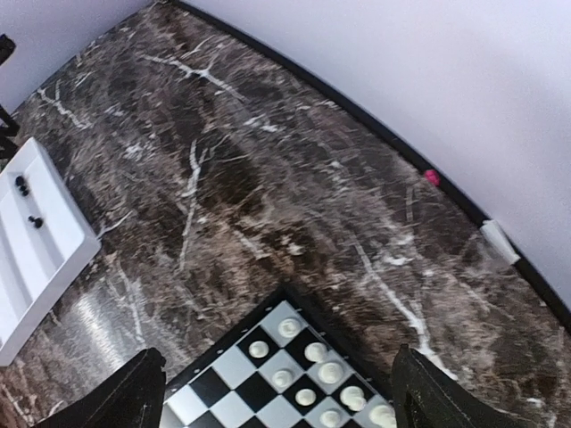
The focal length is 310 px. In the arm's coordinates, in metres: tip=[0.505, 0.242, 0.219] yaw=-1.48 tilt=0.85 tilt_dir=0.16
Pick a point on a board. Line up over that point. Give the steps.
Board: pixel (227, 390)
Where the gripper would land: (293, 349)
Gap right in the picture: about -0.062 m
Gap up in the picture: about -0.043 m
Picture right, in the arm's axes = (cos(yaw), sin(yaw)) = (cos(-1.48), sin(-1.48)) = (0.091, -0.996)
Picture up, in the arm's axes = (-sin(yaw), cos(yaw)) = (0.996, 0.091)
Move = gap right * picture right + gap up * picture up = -0.062 * (0.091, -0.996) + (-0.043) * (0.996, 0.091) = (-0.048, 0.058) m
Target = tip + move = (0.505, 0.242) + (-0.048, 0.058) = (0.457, 0.300) m
Length of the move = sqrt((-0.048)^2 + 0.058^2) = 0.075 m
Lined up before moving (within 0.02 m)? 0.075 >= 0.02, so no
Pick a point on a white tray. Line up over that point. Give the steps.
White tray: pixel (42, 259)
Where the gripper would land: (293, 349)
Gap right in the picture: about -0.349 m
Gap up in the picture: about 0.086 m
Picture right, in the arm's axes = (cos(yaw), sin(yaw)) = (cos(-1.48), sin(-1.48)) = (0.091, -0.996)
Picture up, in the arm's axes = (-sin(yaw), cos(yaw)) = (0.996, 0.091)
Move = gap right * picture right + gap up * picture up = -0.349 * (0.091, -0.996) + 0.086 * (0.996, 0.091) = (0.054, 0.355) m
Target = tip + move = (0.505, 0.242) + (0.054, 0.355) = (0.559, 0.597) m
Length of the move = sqrt(0.054^2 + 0.355^2) = 0.359 m
Lined up before moving (within 0.02 m)? 0.359 >= 0.02, so no
